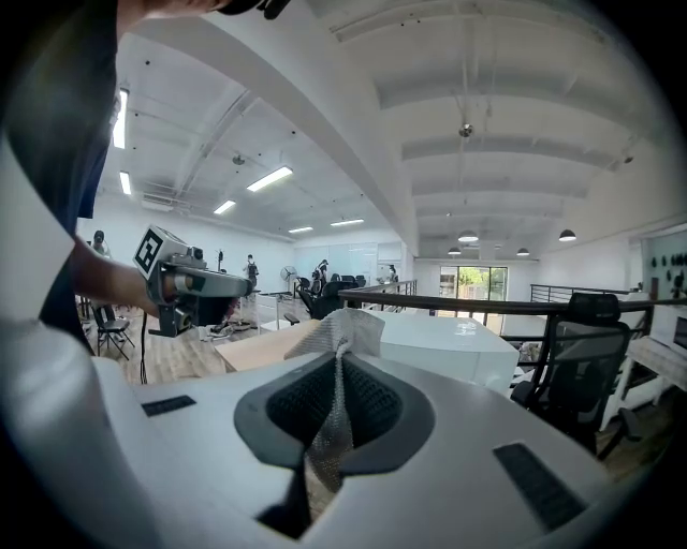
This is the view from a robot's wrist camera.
What distance is the spot at (355, 145) from the camera at? Round it. Answer: Around 1.2 metres.
In terms of distance to the camera, which is greater: the spot at (492, 226) or the spot at (213, 276)? Answer: The spot at (492, 226).
What's the length of the vector from the spot at (471, 340) to the spot at (355, 145)? Round it. Answer: Around 1.6 metres.
Estimate how far from the lens the spot at (206, 199) is. Round it. Answer: Around 4.3 metres.
Figure out the depth difference between the spot at (251, 174) and the closer spot at (471, 340)
Round it. Answer: Around 3.2 metres.
what is distance between the spot at (213, 276) and the spot at (251, 174)
Round it. Answer: Around 4.8 metres.
In the actual world, the spot at (245, 246) is how far from the spot at (492, 226)? Round it. Answer: Around 9.0 metres.
At what distance from the camera does the spot at (245, 246) appear? Round it. Answer: Around 5.5 metres.
